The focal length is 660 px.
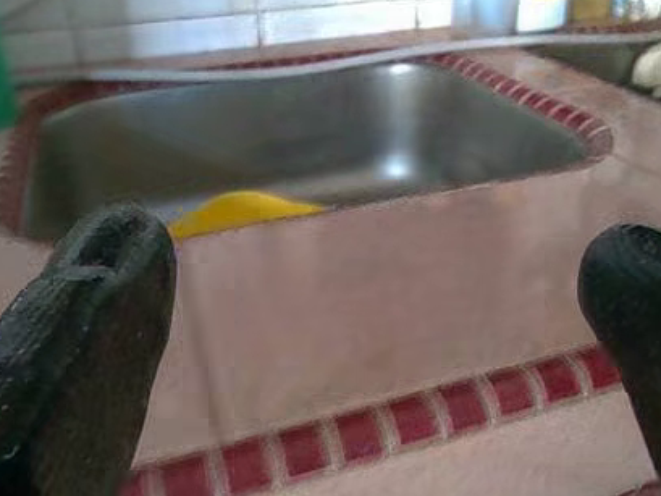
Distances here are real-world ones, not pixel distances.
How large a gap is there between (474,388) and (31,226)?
0.283 metres

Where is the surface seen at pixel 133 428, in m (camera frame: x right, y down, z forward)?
(-0.026, 0.023, 0.086)

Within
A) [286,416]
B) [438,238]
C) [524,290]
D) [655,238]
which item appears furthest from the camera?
[438,238]

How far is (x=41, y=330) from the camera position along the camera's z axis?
2.70 inches

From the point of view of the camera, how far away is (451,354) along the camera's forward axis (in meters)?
0.252

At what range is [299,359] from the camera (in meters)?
0.253

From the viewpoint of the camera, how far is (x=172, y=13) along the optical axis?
0.659 meters

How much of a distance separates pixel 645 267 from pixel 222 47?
0.664 m

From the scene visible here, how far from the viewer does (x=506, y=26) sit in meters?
0.679

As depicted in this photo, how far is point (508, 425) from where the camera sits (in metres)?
0.232

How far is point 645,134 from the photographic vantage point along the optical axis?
445 millimetres

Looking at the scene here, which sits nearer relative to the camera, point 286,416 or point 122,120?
point 286,416

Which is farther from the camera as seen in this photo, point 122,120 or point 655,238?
point 122,120

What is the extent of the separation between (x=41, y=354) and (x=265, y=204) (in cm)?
52.0

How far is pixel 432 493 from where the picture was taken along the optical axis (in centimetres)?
23.7

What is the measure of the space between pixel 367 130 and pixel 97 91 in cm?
27.3

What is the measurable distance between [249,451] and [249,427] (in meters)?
0.010

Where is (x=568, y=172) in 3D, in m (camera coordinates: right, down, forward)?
(0.146, -0.047, 0.395)

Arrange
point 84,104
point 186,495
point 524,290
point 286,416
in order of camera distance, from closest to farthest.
point 186,495, point 286,416, point 524,290, point 84,104

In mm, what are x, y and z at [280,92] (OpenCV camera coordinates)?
(-51, -156, 645)

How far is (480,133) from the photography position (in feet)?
1.994

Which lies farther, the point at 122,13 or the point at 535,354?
the point at 122,13

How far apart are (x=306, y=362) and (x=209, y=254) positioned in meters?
0.097
